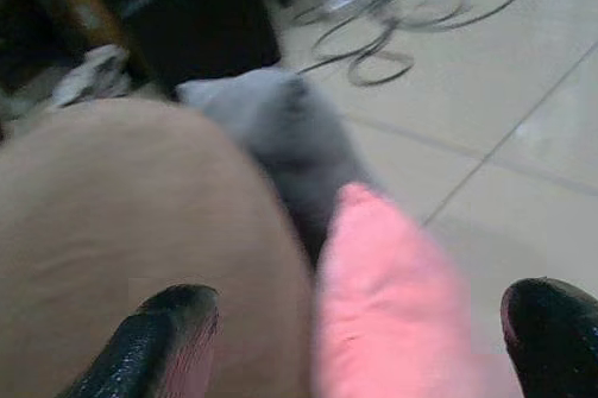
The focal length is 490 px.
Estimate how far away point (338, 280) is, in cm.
39.2
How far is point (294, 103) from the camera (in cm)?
52.9
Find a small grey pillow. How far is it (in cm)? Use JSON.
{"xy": [272, 111], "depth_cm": 54.4}
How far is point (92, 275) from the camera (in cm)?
36.7
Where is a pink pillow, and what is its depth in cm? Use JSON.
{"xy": [404, 389], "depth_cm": 31.9}
